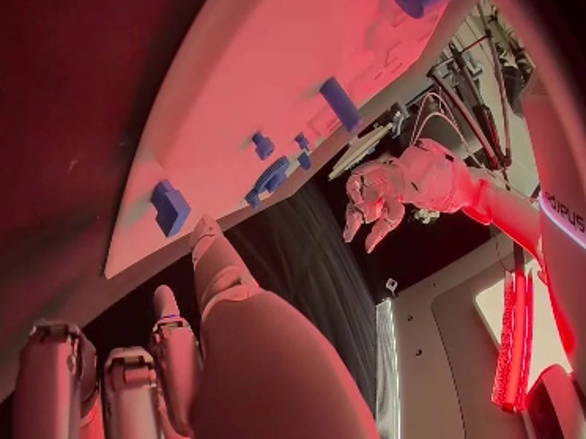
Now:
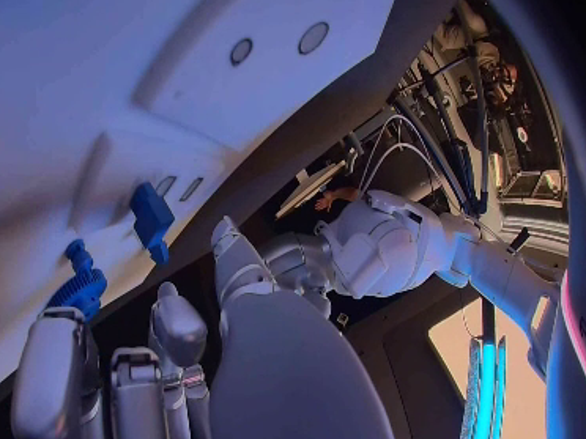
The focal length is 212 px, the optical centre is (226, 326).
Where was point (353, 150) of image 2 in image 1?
[399, 113]
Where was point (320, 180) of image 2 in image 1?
[369, 142]
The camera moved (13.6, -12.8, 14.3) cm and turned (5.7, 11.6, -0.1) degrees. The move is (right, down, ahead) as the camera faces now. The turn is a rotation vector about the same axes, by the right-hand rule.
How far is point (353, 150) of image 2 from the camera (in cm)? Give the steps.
Same point in image 1: (399, 113)
Lens distortion: too large to triangulate
Depth ≈ 88.6 cm
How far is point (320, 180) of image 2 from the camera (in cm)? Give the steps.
Same point in image 1: (369, 142)
Lens distortion: too large to triangulate
Depth ≈ 121.0 cm
